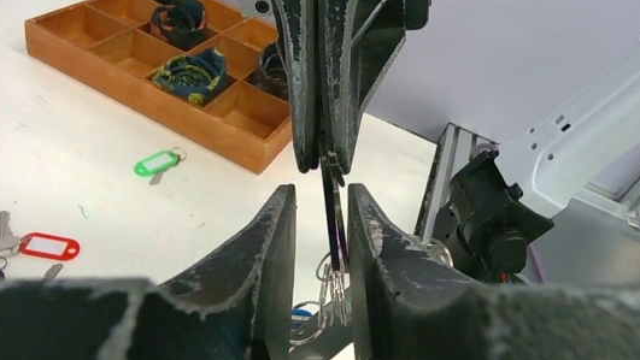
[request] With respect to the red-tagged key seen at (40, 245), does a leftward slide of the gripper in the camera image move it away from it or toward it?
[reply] toward it
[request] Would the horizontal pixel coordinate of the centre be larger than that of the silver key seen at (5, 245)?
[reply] yes
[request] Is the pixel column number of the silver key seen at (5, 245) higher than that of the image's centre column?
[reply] no
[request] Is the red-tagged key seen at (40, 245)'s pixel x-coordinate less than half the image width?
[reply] yes
